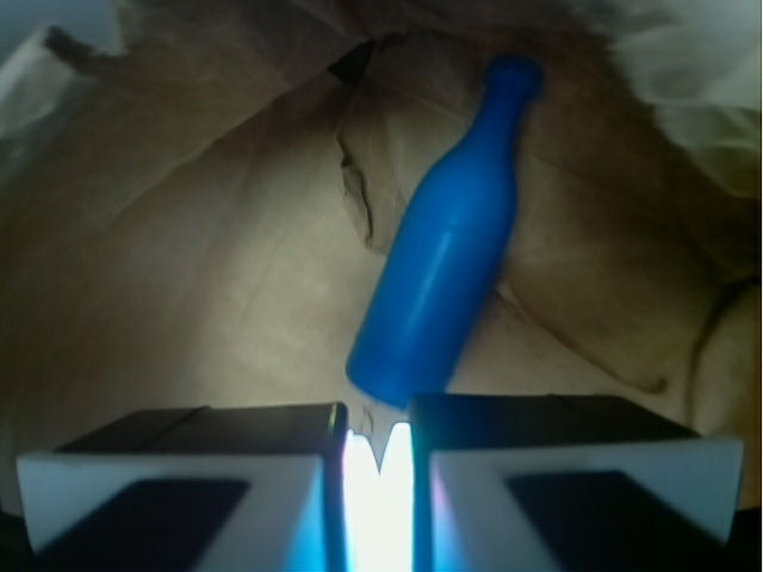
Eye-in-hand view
Measure the blue bottle for me, longest side. (Unit: centimeters) 10.9 centimeters.
Quick check: width of the blue bottle (centimeters)? 3.1 centimeters.
Estimate how far from the lens the blue bottle is. (Unit: centimeters) 11.0 centimeters.
